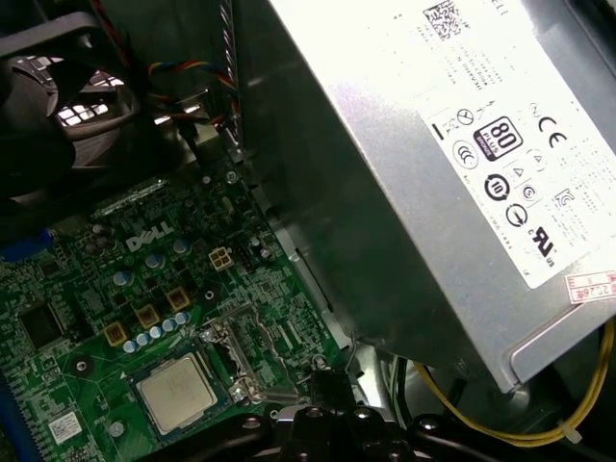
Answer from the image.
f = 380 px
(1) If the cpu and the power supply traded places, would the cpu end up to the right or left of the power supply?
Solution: right
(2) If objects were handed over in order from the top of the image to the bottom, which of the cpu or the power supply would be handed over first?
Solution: the power supply
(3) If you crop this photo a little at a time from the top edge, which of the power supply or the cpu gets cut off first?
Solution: the power supply
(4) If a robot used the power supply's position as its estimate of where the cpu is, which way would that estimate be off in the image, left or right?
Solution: right
